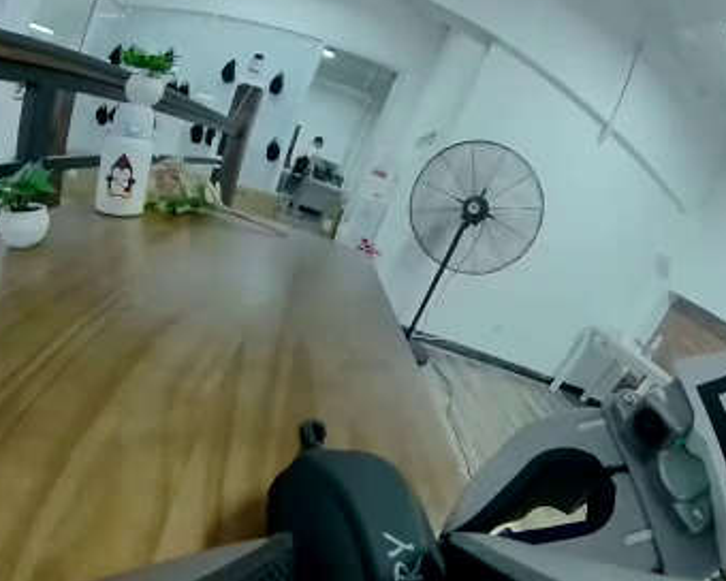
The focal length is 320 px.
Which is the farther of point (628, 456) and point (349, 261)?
point (349, 261)

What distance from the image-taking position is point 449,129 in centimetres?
212.8

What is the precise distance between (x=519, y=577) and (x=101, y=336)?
0.29 m

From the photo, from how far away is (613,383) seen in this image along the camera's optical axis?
284.8cm

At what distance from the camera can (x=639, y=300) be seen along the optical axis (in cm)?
260.9

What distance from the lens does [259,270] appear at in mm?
459

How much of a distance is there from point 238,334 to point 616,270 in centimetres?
321.2

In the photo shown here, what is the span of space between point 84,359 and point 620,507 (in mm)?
332

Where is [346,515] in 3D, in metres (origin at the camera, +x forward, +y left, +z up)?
(0.088, 0.006, -0.073)

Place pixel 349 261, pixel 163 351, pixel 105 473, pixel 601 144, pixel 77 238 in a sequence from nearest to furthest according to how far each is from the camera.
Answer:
pixel 105 473
pixel 163 351
pixel 77 238
pixel 349 261
pixel 601 144

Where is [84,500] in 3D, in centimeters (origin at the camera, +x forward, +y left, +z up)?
(9.6, 12.8, -8.5)

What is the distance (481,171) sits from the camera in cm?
185.3

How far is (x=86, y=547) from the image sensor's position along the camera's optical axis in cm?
7.8

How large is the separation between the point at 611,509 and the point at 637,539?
0.02 m

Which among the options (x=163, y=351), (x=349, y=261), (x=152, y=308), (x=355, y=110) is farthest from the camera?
(x=355, y=110)

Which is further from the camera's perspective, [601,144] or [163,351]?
[601,144]

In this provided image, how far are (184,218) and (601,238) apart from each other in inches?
114.26

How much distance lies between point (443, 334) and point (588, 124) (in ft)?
6.33

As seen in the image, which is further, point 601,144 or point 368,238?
point 368,238

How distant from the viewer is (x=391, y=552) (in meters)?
0.08

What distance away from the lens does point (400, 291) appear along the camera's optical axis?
2380 millimetres

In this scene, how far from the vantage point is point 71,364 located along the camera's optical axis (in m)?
0.17

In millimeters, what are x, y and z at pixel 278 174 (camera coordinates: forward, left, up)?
(3535, 895, 1283)
